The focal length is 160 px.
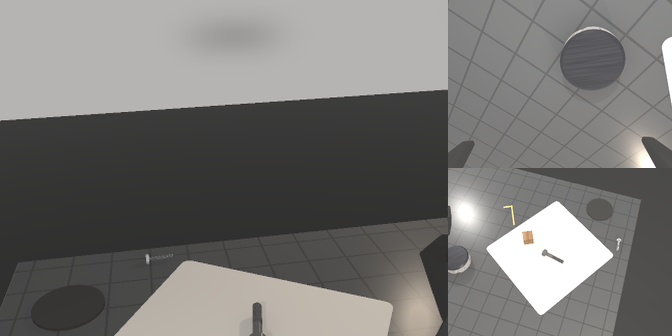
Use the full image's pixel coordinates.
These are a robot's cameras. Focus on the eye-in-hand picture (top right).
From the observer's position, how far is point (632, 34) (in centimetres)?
21.3

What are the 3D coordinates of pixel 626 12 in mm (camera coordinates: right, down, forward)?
(86, -93, 202)

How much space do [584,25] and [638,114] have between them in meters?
0.176

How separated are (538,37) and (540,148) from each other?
237mm

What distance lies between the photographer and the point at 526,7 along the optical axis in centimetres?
21.6

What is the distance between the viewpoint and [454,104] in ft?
1.039

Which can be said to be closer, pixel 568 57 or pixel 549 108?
pixel 568 57

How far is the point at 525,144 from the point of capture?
1.123 feet

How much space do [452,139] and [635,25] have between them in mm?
442

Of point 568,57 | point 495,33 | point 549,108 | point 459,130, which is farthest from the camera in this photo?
point 459,130

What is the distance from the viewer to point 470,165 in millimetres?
406

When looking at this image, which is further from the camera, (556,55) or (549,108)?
(549,108)

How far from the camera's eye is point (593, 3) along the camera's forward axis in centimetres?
20.3

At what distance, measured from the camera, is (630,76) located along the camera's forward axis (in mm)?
240

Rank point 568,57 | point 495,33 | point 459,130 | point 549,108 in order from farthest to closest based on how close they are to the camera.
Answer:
point 459,130 > point 549,108 > point 495,33 > point 568,57

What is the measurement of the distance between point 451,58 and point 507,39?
113mm

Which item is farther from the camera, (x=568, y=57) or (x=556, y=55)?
(x=556, y=55)

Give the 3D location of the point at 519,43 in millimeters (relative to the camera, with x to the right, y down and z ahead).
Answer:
(-62, -63, 240)

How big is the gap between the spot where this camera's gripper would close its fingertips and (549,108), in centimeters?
19.8

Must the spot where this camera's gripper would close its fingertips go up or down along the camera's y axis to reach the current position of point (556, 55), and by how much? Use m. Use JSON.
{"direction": "up", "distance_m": 0.078}

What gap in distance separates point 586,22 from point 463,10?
0.180 meters

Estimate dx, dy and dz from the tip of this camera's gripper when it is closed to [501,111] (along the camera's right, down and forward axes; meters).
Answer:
(-0.114, 0.021, 0.216)

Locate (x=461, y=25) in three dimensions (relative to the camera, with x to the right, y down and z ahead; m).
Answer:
(-0.151, -0.091, 0.239)

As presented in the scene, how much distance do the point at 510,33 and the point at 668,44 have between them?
225 mm

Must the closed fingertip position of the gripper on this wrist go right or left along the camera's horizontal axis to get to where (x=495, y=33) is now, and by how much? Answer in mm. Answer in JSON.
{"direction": "left", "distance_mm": 98}

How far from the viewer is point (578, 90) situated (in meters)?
0.263

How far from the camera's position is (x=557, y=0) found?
0.207 m
